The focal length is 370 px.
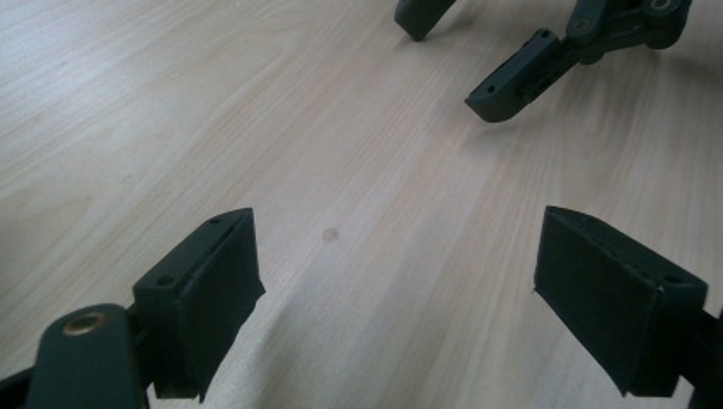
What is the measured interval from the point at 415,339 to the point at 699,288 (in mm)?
80

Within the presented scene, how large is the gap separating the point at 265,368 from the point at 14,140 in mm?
143

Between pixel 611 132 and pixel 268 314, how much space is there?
0.184 metres

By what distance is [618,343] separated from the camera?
2.77 inches

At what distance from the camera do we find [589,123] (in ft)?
0.614

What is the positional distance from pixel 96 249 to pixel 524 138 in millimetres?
186

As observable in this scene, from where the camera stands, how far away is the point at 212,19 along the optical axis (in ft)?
0.676

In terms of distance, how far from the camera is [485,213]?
0.502 feet

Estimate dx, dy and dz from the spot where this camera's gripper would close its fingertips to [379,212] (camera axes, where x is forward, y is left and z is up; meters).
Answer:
(0.036, 0.003, 0.005)

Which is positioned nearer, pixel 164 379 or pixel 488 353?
pixel 164 379

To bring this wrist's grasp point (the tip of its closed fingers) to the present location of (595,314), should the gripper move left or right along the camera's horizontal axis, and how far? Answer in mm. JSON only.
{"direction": "right", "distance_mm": 39}

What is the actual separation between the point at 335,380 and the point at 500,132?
0.134 meters

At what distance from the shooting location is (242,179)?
0.152 meters

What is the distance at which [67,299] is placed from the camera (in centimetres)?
12.2

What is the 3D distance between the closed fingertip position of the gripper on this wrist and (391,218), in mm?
35

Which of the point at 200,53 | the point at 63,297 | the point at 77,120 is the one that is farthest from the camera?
the point at 200,53

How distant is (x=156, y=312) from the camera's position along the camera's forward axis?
0.207 ft

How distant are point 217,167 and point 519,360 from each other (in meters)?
0.135

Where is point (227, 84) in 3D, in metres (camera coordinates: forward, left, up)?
(0.181, 0.066, 0.059)

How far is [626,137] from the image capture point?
0.184m

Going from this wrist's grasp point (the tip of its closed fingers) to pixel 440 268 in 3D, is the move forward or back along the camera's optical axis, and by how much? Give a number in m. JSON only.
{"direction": "forward", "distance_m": 0.025}

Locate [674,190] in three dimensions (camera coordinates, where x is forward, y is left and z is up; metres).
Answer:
(0.168, -0.143, 0.007)

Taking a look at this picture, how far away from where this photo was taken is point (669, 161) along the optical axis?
0.583 ft

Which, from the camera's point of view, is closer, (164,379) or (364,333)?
(164,379)

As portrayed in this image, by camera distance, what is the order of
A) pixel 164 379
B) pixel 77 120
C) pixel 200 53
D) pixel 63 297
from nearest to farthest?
pixel 164 379
pixel 63 297
pixel 77 120
pixel 200 53

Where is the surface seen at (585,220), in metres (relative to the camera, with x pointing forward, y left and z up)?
(0.085, -0.052, -0.004)
